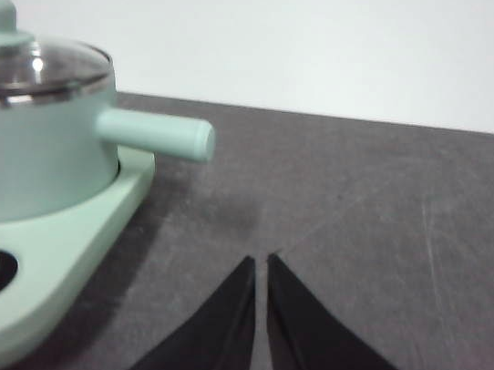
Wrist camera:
side offset from the jaws to the pot handle = 2.1 inches left
gripper line-up move for the lid @ x=8, y=62 = 6.4 inches left and 1.6 inches up
the pot handle camera distance = 11.5 inches
